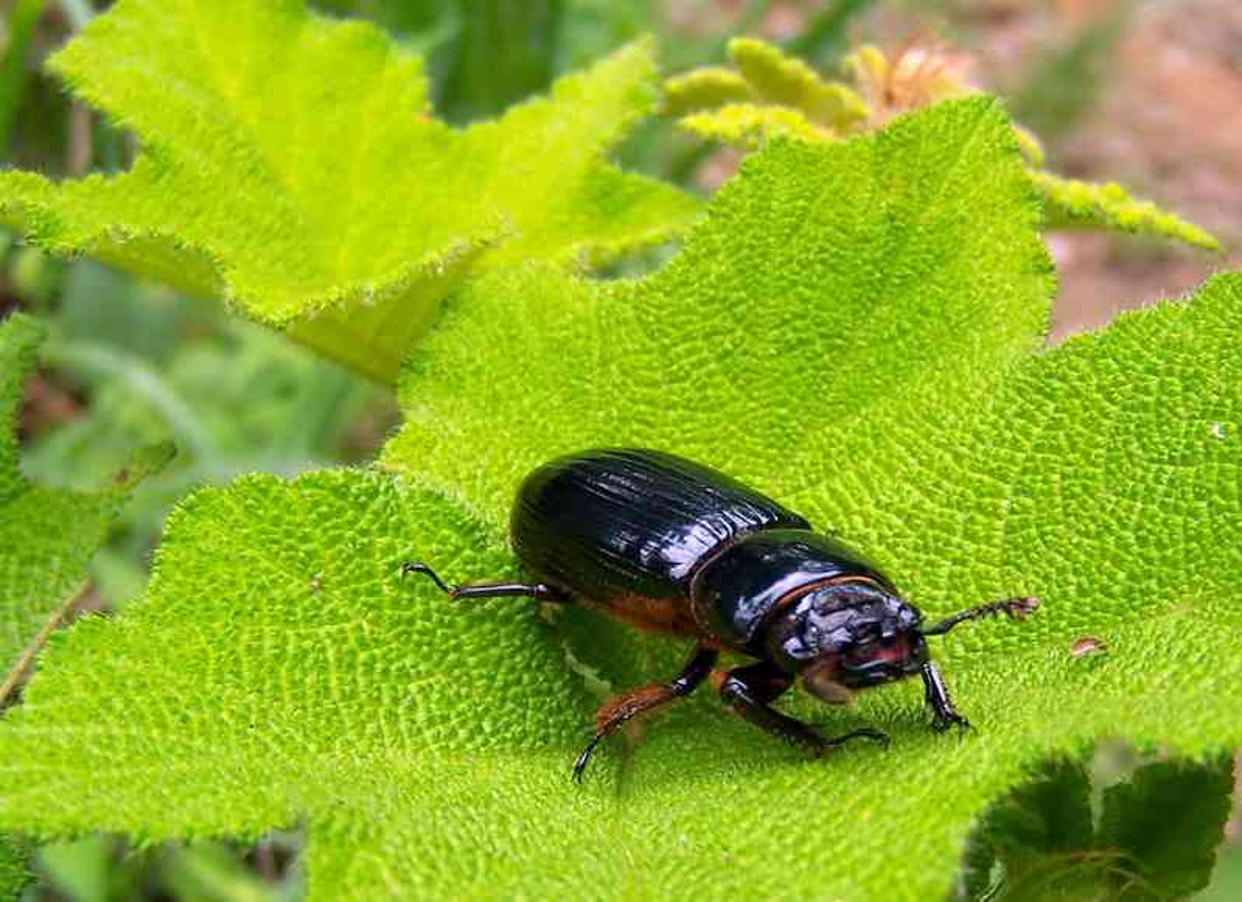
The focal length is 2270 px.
Q1. At what distance from the camera does the black beetle appear? Use inches. Format: JSON
A1. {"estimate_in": 5.4}

